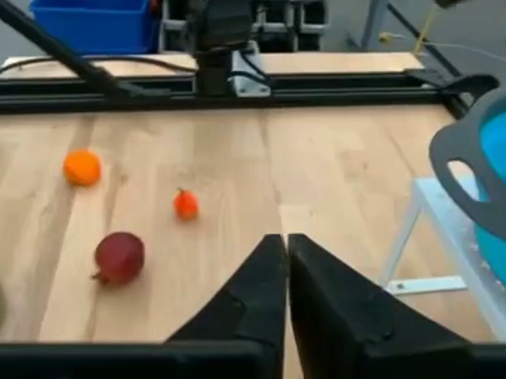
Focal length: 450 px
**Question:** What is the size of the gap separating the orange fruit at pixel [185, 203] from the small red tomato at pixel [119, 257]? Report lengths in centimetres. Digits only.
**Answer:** 7.2

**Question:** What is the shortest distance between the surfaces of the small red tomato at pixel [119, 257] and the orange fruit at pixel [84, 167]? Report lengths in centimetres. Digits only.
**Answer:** 12.6

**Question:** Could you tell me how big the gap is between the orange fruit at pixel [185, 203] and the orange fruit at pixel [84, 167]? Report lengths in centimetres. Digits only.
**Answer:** 10.6

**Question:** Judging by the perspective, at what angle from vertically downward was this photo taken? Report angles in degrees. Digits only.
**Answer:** 48

